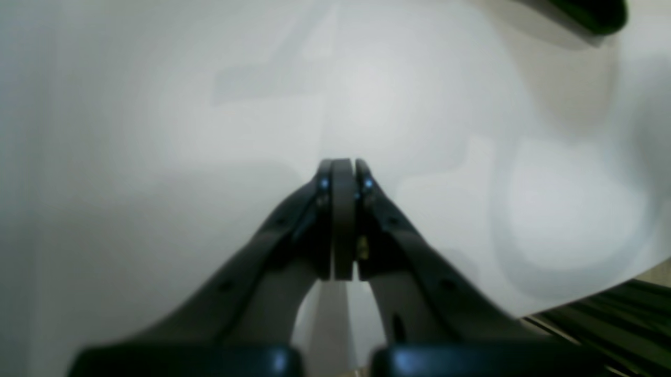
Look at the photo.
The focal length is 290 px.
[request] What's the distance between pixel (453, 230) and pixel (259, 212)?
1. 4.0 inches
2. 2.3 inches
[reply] 1.
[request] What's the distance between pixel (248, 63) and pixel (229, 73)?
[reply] 0.4 inches
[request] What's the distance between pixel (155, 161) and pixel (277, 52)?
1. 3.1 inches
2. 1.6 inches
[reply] 1.
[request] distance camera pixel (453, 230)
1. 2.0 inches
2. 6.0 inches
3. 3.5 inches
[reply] 2.
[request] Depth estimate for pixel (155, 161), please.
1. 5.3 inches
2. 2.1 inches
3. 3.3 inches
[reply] 1.
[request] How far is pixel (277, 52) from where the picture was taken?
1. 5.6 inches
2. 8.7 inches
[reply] 1.
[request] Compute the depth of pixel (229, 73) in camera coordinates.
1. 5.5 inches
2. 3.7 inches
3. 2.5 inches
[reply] 1.
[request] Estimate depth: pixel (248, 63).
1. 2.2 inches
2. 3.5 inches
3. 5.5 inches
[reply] 3.
